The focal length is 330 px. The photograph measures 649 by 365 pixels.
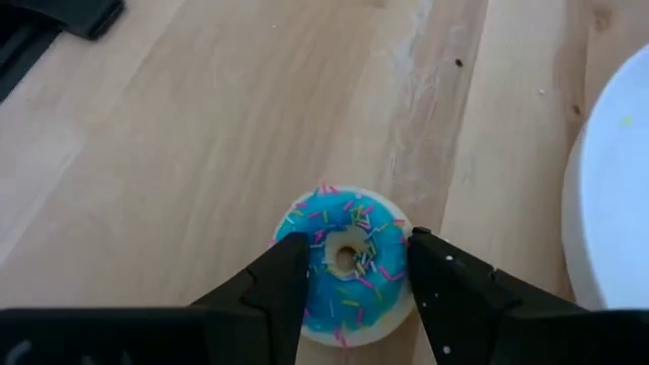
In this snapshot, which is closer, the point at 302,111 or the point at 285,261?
the point at 285,261

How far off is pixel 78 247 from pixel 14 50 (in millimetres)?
80

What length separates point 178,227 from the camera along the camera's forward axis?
0.094 metres

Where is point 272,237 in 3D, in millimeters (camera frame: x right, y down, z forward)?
(-15, 15, 94)

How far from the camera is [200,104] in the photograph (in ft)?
0.349

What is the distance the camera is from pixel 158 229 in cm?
9.3

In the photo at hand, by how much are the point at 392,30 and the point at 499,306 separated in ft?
0.321

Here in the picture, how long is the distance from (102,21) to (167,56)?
0.032 metres

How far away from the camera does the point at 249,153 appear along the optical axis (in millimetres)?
101

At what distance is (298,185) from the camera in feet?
0.324

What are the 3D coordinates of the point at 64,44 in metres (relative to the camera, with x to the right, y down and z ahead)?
(-0.091, -0.049, 0.113)

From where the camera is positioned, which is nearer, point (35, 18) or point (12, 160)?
point (12, 160)

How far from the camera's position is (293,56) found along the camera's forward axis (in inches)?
4.47

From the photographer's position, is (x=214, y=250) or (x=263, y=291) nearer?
(x=263, y=291)

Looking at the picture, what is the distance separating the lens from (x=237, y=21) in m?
0.118

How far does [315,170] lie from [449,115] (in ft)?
0.158

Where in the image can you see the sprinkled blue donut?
[343, 261]

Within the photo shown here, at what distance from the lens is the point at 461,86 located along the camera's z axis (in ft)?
0.365
